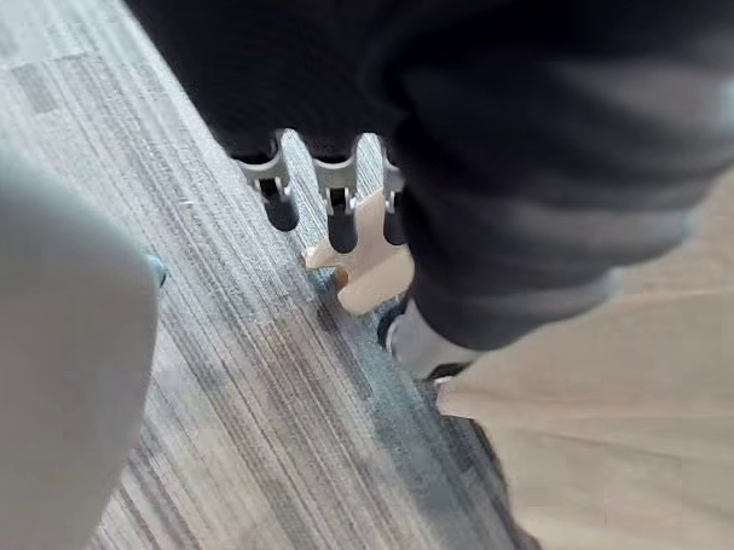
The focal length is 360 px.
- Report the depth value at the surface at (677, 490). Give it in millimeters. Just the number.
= 254
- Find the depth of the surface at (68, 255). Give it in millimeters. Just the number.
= 127
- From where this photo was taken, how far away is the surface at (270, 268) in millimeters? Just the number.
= 580
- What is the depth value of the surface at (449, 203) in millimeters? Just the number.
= 61
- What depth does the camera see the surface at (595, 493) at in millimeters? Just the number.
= 320
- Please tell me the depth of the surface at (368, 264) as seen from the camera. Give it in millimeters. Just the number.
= 422
